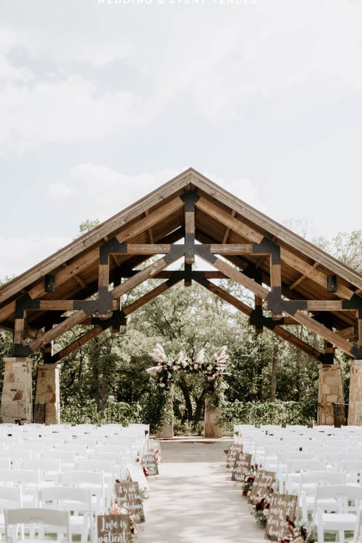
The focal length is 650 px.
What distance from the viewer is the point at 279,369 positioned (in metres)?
31.3

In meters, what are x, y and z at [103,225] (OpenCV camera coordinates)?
(-1.86, -1.11, 15.50)

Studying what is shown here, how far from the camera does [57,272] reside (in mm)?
16088

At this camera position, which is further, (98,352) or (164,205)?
(98,352)

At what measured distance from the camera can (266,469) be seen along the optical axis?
880cm

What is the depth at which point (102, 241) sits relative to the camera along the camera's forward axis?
52.3 ft

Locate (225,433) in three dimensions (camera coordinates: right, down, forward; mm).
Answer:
(1492, 5416, 21627)

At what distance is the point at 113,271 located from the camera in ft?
65.1

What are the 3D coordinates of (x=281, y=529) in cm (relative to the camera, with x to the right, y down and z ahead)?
(101, 258, 649)

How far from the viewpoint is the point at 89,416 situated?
811 inches

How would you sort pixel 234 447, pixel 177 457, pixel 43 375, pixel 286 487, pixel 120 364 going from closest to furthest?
1. pixel 286 487
2. pixel 234 447
3. pixel 177 457
4. pixel 43 375
5. pixel 120 364

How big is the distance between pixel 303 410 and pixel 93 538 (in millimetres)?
16876

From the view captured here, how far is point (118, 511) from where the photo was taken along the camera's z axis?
600cm

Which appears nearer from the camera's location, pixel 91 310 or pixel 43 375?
pixel 91 310

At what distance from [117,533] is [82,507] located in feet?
1.92

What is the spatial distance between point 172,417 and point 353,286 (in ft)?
26.6

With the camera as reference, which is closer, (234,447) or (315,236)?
(234,447)

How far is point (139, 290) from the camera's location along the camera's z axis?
3103cm

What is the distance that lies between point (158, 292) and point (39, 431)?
8.61 meters

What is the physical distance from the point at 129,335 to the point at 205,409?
7.61m

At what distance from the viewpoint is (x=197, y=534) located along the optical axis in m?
7.28

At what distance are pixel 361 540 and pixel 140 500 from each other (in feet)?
11.3

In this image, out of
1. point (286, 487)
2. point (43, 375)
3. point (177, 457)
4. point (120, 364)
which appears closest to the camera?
point (286, 487)
